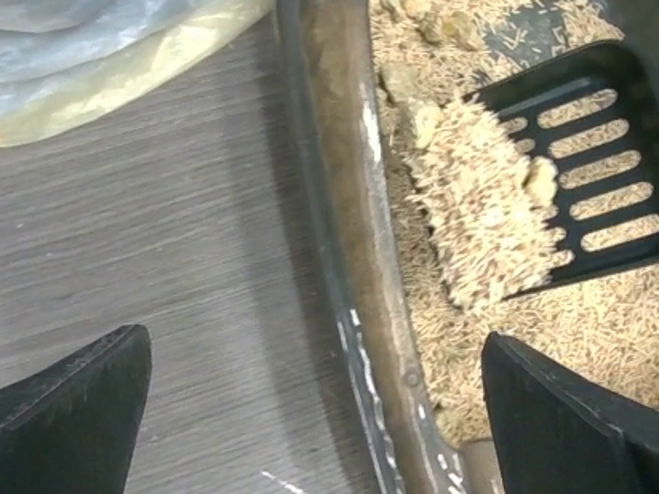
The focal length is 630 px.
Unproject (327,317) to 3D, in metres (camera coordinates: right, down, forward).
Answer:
(-0.001, 0.040, 0.352)

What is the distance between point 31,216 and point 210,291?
10.4 centimetres

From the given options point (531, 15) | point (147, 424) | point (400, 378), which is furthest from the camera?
point (531, 15)

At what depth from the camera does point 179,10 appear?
13.35 inches

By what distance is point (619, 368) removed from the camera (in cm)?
35.8

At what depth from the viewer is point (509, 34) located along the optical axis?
40.3cm

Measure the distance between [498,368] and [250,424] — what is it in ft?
0.734

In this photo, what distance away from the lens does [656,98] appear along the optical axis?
26.6 centimetres

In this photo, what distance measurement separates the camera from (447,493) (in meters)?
0.262

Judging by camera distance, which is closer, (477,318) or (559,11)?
(477,318)

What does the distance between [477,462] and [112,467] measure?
0.194 metres

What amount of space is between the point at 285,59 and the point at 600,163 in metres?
0.156

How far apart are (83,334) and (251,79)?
174 mm

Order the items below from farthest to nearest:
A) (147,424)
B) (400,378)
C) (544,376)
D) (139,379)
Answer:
(147,424)
(400,378)
(139,379)
(544,376)

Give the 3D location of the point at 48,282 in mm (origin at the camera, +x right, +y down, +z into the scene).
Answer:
(-150, 19, 330)

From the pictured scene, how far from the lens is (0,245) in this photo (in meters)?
0.330

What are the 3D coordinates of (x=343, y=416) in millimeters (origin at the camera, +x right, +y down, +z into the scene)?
(7, 94, 342)

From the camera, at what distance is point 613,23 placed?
0.417m

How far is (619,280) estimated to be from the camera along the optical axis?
36.9cm

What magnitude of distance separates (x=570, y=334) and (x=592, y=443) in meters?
0.284

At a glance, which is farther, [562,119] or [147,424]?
[147,424]

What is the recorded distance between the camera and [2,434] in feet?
0.264

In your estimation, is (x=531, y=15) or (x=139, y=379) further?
(x=531, y=15)
